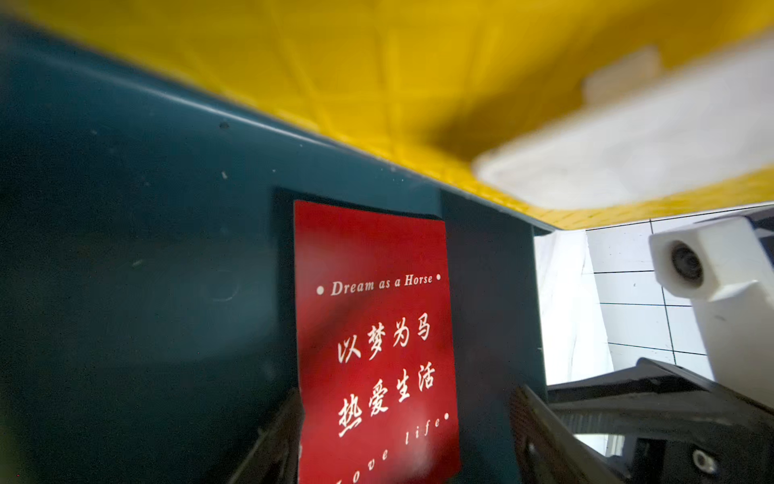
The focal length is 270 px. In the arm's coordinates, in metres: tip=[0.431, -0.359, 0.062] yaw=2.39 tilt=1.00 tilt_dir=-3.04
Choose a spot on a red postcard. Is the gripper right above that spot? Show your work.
Red postcard: at (380, 432)
Where the gripper would land: (358, 383)
Error right in the image ≈ 0.013 m
Error up in the image ≈ -0.021 m
Image right, in the arm's axes = (cos(yaw), sin(yaw)) = (cos(2.39), sin(2.39)) = (-0.731, 0.683)
Image up, in the arm's axes = (-sin(yaw), cos(yaw)) = (-0.683, -0.731)
Move = error right * image right + error up * image up = 0.013 * (-0.731, 0.683) + (-0.021) * (-0.683, -0.731) = (0.005, 0.024) m
Goal = tip + move = (0.431, -0.359) + (0.005, 0.024) = (0.436, -0.335) m
Length of the move = sqrt(0.005^2 + 0.024^2) = 0.025 m
Lined up (within 0.02 m)? 0.025 >= 0.02, so no
